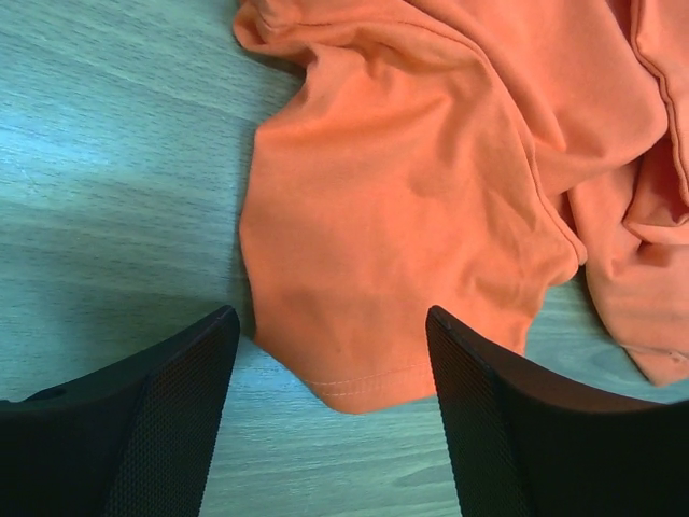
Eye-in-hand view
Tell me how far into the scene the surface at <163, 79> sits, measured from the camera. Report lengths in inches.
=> 5.4 inches.
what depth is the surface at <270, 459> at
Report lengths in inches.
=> 6.8 inches.
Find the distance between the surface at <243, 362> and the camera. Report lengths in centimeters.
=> 16.3 centimeters.
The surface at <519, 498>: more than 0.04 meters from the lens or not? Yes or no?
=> Yes.
